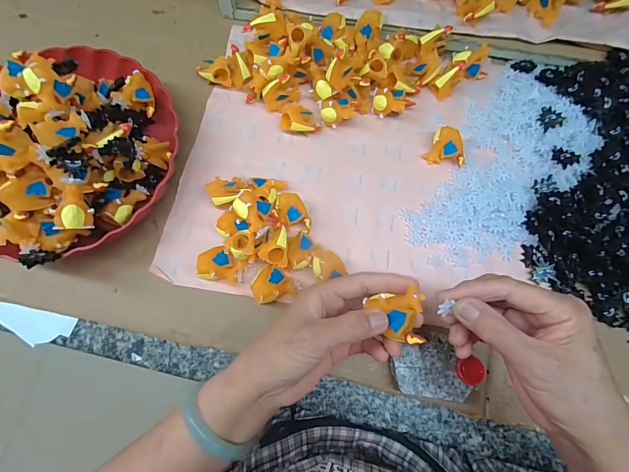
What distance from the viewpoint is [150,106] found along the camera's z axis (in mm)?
375

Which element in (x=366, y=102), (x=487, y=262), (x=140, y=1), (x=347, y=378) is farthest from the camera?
(x=140, y=1)

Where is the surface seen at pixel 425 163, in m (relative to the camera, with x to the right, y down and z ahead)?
(0.133, -0.086, 0.392)

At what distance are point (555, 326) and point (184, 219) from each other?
13.73 inches

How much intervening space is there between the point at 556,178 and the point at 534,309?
0.24m

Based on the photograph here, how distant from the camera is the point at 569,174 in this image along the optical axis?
0.37m

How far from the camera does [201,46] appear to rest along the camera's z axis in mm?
440

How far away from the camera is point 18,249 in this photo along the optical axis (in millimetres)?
304

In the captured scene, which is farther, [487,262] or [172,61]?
[172,61]

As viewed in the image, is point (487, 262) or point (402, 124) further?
point (402, 124)

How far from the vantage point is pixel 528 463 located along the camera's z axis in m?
0.32

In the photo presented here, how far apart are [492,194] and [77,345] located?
1.546 ft

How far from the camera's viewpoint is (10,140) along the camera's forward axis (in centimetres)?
28.0

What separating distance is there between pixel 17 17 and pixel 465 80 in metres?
0.60

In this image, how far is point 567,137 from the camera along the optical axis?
38.0 centimetres

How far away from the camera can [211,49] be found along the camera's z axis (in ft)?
1.45

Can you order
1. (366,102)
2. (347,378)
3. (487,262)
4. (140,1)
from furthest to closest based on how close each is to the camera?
(140,1), (366,102), (487,262), (347,378)

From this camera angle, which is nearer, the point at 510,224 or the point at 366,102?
the point at 510,224

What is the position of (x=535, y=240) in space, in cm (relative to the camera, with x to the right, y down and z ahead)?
(24.3, 0.4, 36.1)

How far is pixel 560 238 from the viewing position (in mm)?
352

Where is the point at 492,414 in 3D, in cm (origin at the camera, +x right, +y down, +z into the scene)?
(17.6, 17.7, 32.4)

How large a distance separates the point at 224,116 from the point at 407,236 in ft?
0.86

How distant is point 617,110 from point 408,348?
361mm
